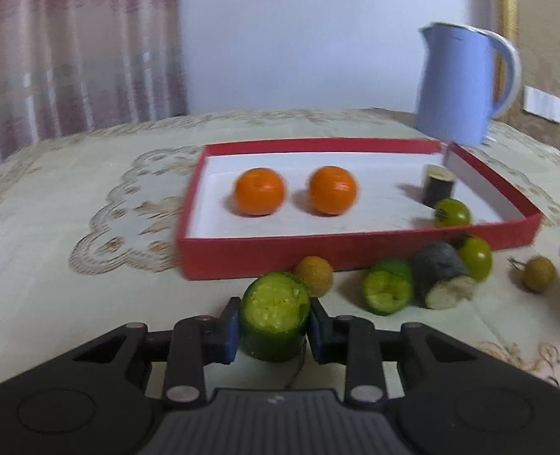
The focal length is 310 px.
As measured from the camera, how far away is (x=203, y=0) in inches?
40.17

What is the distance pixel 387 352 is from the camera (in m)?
0.10

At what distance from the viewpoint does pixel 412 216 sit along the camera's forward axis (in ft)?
0.91

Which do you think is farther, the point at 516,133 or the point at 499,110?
the point at 516,133

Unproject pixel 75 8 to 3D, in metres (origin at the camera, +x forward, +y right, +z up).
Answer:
(0.622, -0.621, 0.672)

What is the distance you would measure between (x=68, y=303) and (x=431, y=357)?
0.713ft

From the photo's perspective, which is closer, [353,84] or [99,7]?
[99,7]

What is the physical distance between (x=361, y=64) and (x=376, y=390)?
3.982 feet

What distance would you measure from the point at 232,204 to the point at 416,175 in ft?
0.74

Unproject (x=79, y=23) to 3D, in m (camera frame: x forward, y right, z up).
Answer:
(0.660, -0.615, 0.632)

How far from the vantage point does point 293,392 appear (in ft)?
0.20

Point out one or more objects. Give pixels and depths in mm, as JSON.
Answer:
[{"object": "green fruit", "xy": [452, 212], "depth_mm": 228}, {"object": "dark chunk", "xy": [444, 275], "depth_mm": 165}, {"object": "small brown fruit", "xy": [315, 270], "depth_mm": 175}, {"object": "dark stub", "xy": [437, 185], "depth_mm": 278}, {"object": "red tray", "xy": [326, 251], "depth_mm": 198}]

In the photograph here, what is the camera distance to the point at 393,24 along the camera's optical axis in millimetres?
914

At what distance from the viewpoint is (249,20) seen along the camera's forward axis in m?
1.04

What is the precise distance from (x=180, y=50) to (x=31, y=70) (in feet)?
2.34

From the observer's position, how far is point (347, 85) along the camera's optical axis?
1.11 m

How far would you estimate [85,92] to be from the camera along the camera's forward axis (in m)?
0.78

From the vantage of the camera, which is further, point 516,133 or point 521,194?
point 516,133
